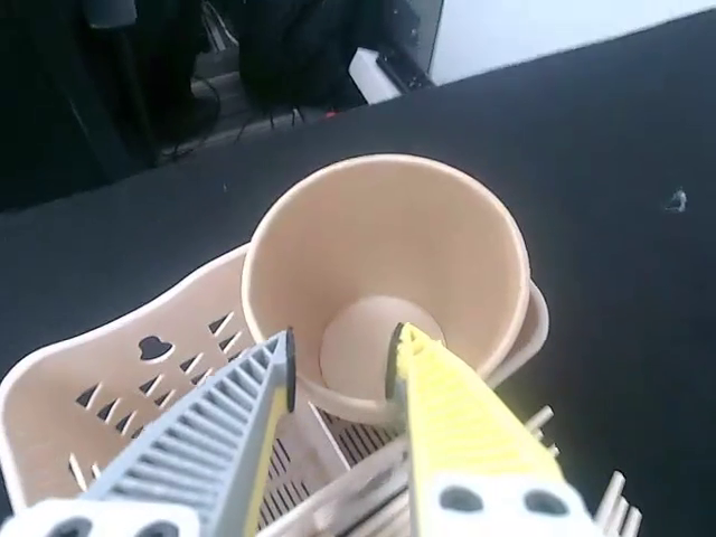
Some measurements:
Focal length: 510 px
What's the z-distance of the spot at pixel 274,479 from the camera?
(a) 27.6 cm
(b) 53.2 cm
(a) 27.6 cm

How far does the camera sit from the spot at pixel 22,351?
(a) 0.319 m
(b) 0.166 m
(a) 0.319 m

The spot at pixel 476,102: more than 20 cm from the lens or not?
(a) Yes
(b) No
(a) Yes

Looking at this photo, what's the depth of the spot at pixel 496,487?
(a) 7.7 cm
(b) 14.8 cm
(a) 7.7 cm

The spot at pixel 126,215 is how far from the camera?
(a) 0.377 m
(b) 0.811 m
(a) 0.377 m

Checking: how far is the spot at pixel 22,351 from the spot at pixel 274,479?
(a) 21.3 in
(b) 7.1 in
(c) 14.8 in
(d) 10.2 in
(b) 7.1 in

